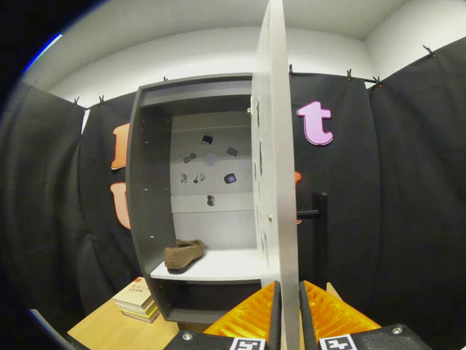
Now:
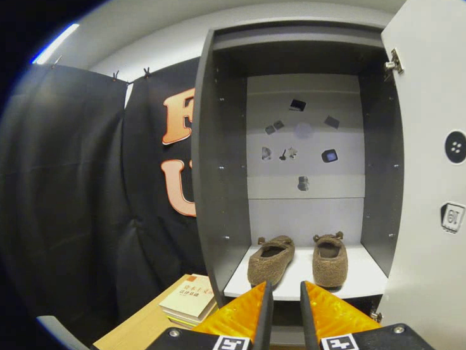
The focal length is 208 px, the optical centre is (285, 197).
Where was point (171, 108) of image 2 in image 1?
[119, 137]
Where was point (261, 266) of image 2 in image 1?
[170, 254]
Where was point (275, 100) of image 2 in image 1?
[191, 136]
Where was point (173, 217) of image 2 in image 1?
[121, 232]
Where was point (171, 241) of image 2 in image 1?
[120, 251]
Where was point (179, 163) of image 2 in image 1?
[124, 186]
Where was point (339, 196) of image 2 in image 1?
[237, 209]
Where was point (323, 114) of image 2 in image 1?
[225, 146]
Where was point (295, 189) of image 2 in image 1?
[206, 205]
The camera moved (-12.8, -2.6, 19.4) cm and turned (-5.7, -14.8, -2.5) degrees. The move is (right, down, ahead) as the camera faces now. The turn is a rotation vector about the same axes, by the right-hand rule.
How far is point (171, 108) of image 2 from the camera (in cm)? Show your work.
Match in image 1: (119, 137)
Lens distortion: too large to triangulate
Depth by eye ≈ 74.1 cm
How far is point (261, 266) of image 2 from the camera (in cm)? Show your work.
Match in image 1: (170, 254)
Lens distortion: too large to triangulate
Depth by eye ≈ 34.1 cm
